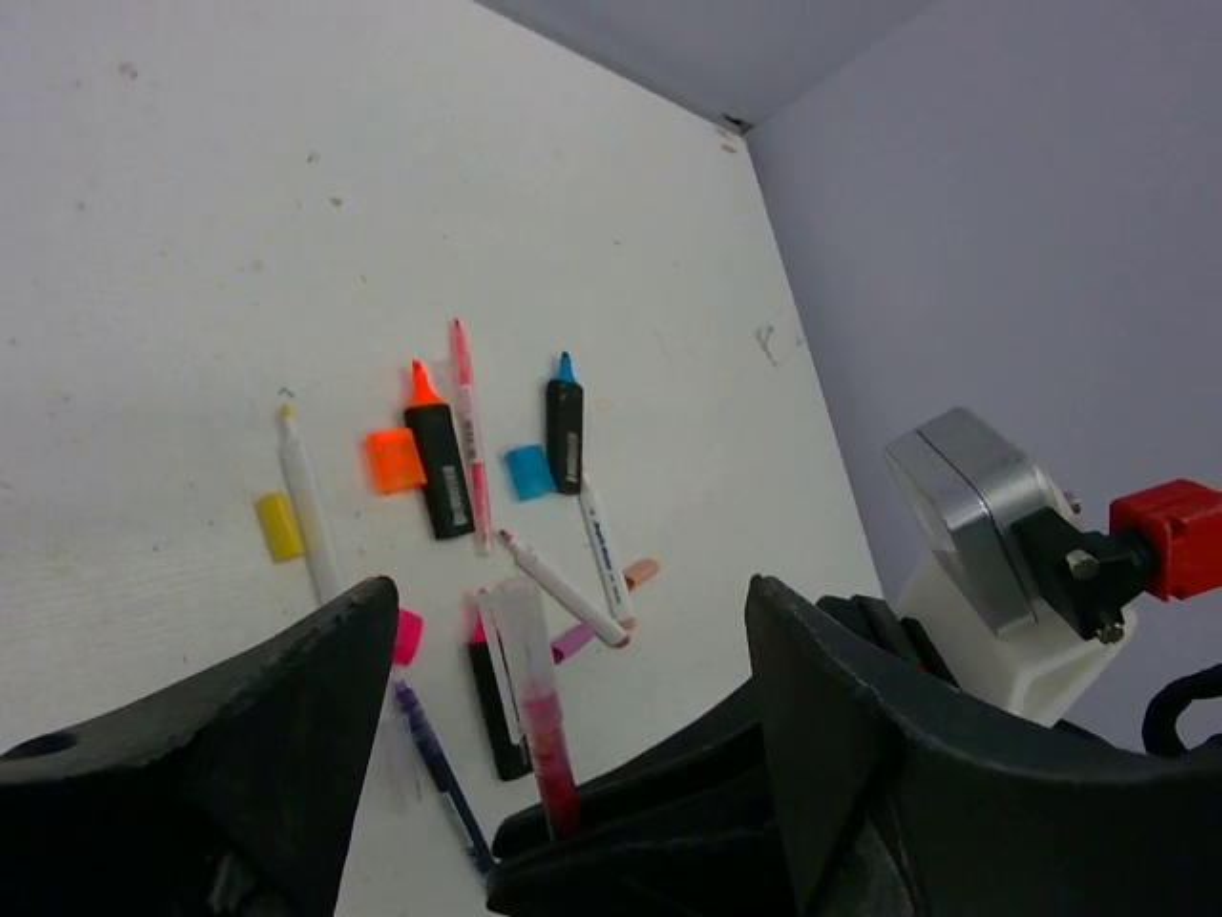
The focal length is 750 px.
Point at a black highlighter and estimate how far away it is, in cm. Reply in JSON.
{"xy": [426, 415], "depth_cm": 40.3}
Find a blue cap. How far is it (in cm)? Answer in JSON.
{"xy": [527, 467], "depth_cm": 45.0}
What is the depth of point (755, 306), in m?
0.74
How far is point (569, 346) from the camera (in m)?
0.53
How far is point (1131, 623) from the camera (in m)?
0.15
